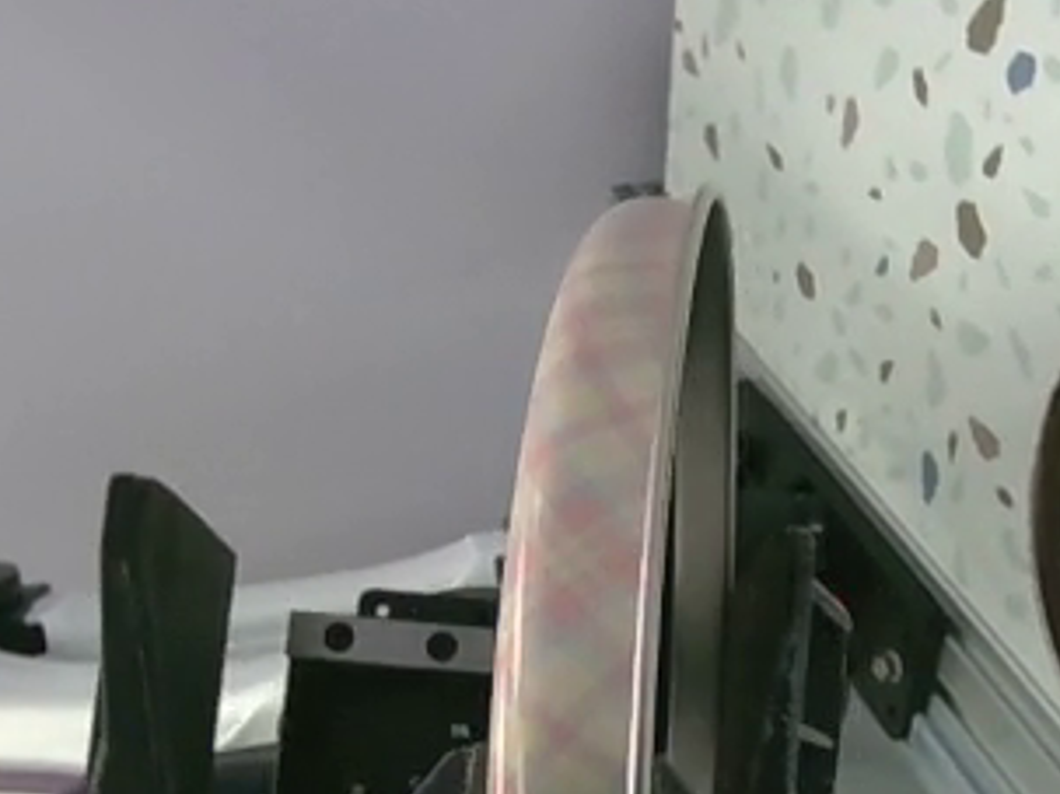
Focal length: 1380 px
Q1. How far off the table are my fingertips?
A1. around 237 mm

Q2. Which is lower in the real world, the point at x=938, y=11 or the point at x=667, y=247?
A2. the point at x=938, y=11

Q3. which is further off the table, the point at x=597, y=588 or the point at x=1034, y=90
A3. the point at x=597, y=588

